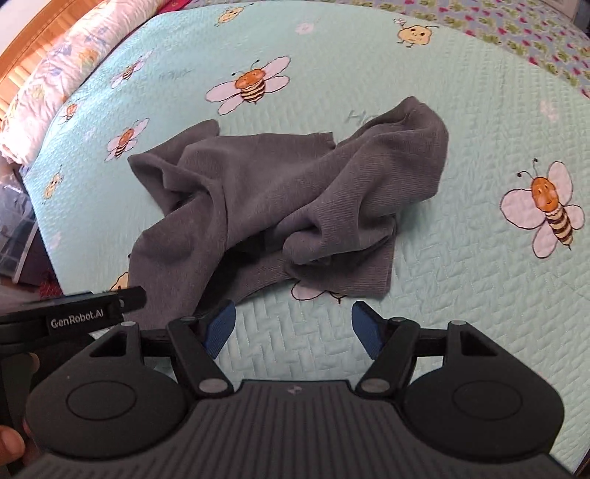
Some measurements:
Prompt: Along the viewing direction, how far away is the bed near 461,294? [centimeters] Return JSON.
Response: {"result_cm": 28.4}

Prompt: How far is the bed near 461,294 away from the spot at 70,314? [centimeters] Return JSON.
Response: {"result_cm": 36.8}

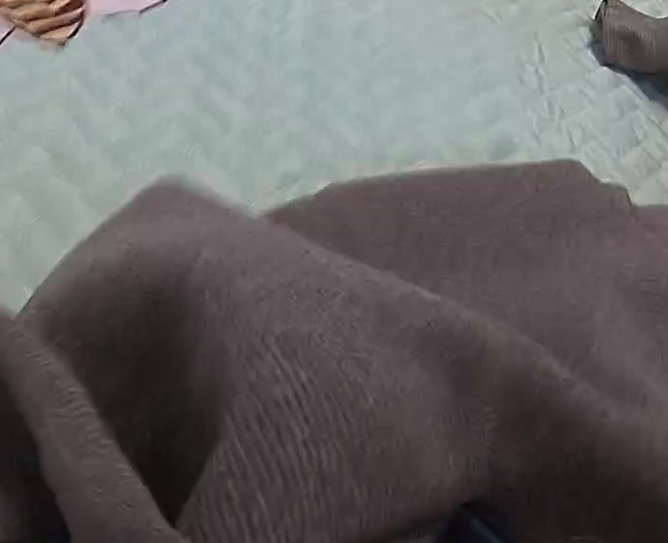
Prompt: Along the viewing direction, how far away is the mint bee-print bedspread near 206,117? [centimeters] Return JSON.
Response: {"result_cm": 23.9}

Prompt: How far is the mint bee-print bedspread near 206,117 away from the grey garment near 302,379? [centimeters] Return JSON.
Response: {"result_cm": 14.3}

